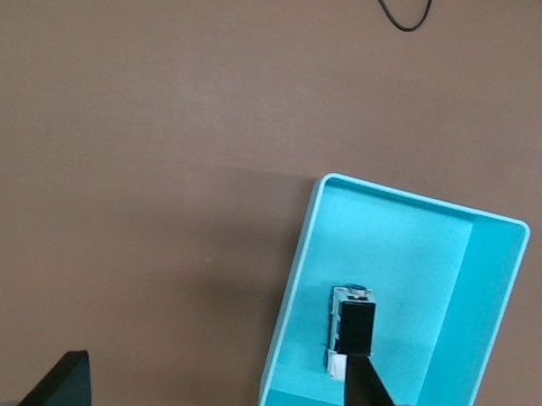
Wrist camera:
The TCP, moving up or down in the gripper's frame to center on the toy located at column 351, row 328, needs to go 13 centimetres down.
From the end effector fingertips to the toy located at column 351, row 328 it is 41 centimetres.
